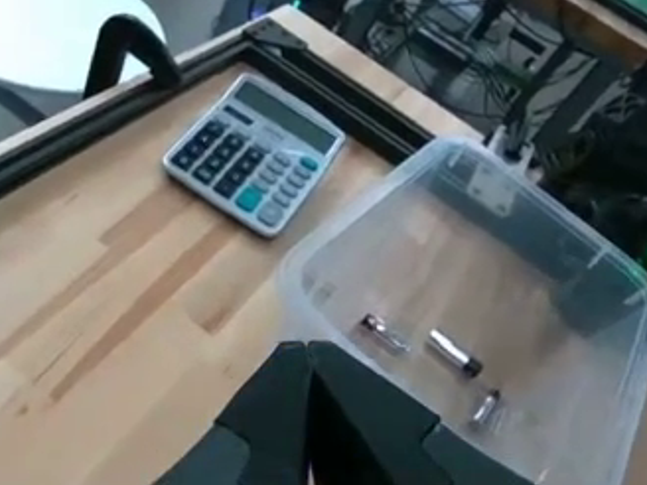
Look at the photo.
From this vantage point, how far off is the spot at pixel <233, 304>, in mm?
476 mm from the camera.
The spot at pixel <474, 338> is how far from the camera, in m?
Depth: 0.572 m.
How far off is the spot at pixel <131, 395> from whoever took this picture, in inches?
Roughly 15.3 in from the viewpoint.
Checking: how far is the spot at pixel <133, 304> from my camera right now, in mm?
435 mm.
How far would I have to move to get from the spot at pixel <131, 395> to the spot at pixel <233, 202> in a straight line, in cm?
Just about 19.7 cm.
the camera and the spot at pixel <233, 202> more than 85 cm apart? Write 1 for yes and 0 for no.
0
